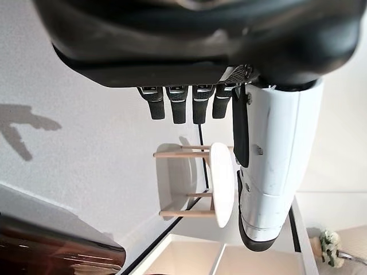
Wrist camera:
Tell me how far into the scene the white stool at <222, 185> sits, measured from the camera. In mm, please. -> 962
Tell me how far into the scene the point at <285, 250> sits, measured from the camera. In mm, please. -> 792
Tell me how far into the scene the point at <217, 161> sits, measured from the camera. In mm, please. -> 933
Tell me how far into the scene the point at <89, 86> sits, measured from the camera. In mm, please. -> 710
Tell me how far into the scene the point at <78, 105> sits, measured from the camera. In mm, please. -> 668
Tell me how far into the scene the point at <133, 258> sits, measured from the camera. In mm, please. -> 858
